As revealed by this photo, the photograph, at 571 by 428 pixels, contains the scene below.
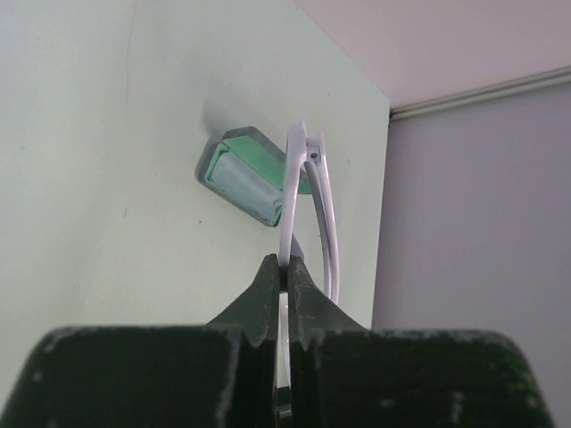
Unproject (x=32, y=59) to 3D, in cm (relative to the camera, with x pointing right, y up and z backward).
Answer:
(-25.6, 15.8, -34.5)

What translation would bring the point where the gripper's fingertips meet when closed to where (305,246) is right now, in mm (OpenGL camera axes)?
(34, -39, -514)

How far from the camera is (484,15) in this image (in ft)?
2.104

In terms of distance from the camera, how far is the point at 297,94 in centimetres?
65.4

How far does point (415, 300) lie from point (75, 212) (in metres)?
0.763

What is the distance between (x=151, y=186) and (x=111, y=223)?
0.067 meters

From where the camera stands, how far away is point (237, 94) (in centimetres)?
54.4

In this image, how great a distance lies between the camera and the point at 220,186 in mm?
512

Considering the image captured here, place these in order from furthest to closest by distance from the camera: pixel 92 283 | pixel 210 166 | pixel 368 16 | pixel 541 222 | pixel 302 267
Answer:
pixel 541 222 > pixel 368 16 > pixel 210 166 > pixel 92 283 > pixel 302 267

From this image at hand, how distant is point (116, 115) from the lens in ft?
1.332

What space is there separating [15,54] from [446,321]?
88.5 centimetres

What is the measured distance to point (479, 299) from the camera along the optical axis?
0.773 meters

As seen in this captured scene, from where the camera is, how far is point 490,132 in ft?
2.760

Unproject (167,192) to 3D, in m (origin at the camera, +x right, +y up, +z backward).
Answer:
(-0.158, 0.032, -0.453)

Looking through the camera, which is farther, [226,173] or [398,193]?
[398,193]

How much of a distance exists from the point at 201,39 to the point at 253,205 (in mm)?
254

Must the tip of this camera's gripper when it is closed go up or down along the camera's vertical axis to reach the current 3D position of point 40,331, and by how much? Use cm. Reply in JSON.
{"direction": "down", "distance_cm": 9.8}

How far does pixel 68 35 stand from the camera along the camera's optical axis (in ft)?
1.211

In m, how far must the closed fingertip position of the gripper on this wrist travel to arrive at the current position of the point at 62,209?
0.318

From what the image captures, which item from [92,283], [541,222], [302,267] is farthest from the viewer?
[541,222]

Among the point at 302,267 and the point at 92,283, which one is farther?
the point at 92,283

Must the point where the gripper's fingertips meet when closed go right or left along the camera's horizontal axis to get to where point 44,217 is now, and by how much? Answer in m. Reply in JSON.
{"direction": "left", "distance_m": 0.246}

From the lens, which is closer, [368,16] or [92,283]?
[92,283]

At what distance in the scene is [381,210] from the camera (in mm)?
979

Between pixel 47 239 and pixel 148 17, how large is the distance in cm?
29.6

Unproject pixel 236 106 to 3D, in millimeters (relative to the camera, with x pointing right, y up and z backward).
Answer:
(-81, 172, -543)

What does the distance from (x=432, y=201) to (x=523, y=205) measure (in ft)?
0.653
